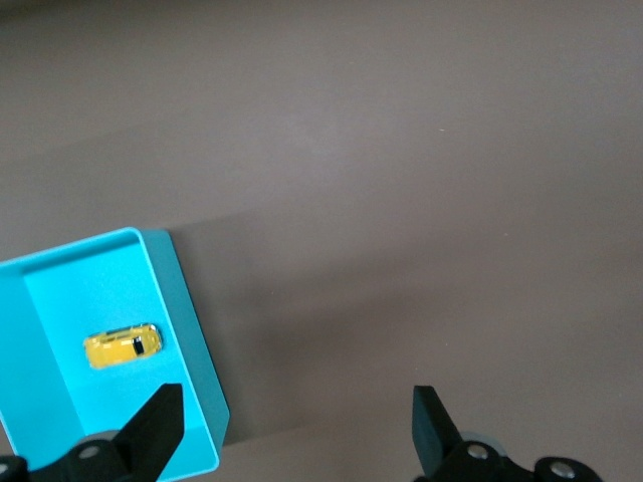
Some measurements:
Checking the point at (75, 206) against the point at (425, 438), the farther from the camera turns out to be the point at (75, 206).
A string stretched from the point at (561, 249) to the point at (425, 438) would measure 20.8 inches.
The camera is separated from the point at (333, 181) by 21.3 inches.
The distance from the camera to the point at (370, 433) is 23.4 inches.
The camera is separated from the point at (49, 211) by 21.4 inches.
